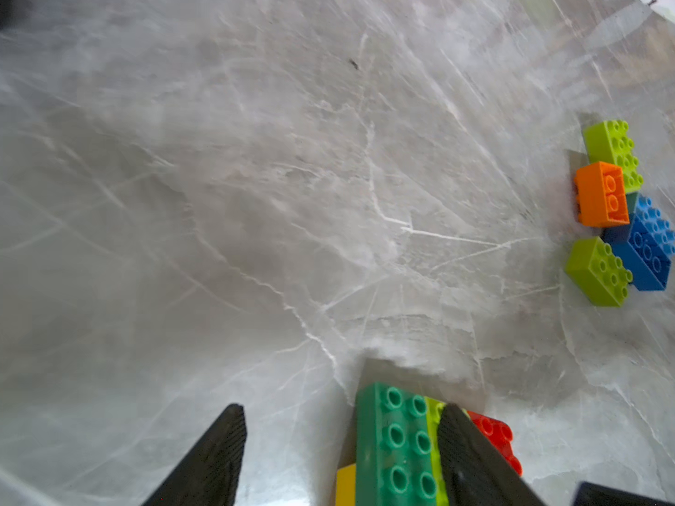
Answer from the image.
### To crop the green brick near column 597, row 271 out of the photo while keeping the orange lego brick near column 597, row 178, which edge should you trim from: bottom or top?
Bottom

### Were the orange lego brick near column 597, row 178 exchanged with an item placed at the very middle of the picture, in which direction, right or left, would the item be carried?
Right

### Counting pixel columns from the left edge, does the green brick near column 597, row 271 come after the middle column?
Yes

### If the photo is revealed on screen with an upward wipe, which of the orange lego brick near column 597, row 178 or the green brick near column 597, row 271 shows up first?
The green brick

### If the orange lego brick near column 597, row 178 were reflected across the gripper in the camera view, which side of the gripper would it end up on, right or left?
Left

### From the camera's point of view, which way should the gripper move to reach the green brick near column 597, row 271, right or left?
Right

